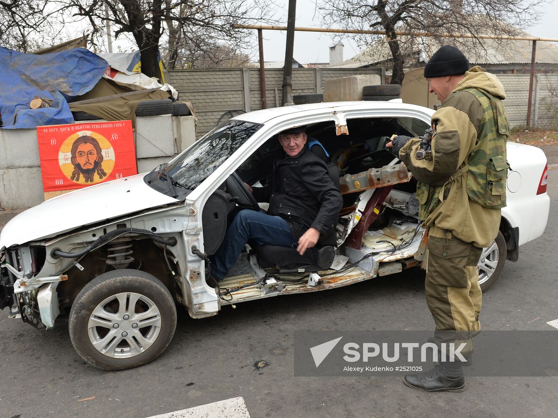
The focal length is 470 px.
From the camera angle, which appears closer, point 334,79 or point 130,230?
point 130,230

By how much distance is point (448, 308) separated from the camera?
2.85 meters

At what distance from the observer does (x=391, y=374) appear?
3.17 m

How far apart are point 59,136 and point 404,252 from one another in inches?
239

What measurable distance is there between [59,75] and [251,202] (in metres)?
6.62

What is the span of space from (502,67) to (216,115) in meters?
16.1

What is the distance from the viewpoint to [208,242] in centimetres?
350

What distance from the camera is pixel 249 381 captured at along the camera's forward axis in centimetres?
309

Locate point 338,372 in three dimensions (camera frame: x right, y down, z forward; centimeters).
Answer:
(40, 110, 318)

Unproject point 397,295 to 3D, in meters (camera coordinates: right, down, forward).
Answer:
(1.10, 0.81, 4.39)

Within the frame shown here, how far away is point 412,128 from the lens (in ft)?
14.7

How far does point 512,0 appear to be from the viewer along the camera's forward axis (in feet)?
38.6

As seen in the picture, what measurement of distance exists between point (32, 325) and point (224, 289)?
139 cm

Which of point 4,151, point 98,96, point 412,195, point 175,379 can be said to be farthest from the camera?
point 98,96

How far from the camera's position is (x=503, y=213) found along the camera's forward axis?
4.22 meters

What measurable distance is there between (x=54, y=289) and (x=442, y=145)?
267 centimetres

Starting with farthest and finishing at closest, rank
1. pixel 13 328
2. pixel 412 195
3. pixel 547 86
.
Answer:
pixel 547 86 > pixel 412 195 > pixel 13 328

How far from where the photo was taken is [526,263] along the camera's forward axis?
5.20 m

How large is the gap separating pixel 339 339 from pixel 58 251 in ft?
6.95

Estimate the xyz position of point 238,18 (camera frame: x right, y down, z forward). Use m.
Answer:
(-0.93, -4.35, 10.70)

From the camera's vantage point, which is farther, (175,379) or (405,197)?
(405,197)

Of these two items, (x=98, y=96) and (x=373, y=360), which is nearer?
(x=373, y=360)

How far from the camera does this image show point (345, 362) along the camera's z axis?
3.30 m
